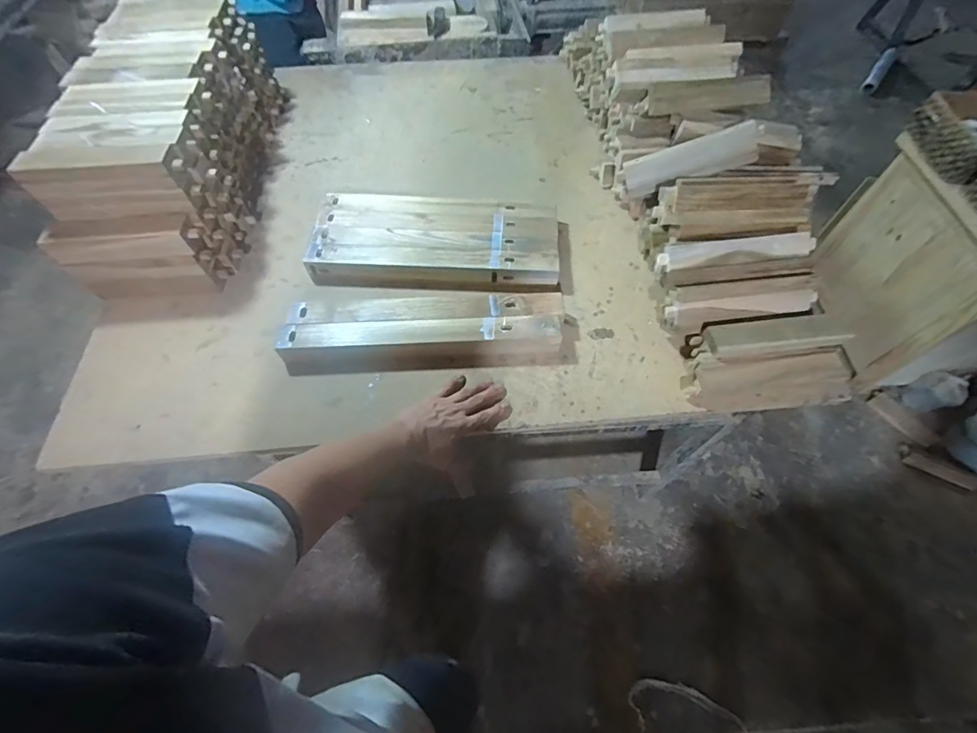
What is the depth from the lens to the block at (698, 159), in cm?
78.7
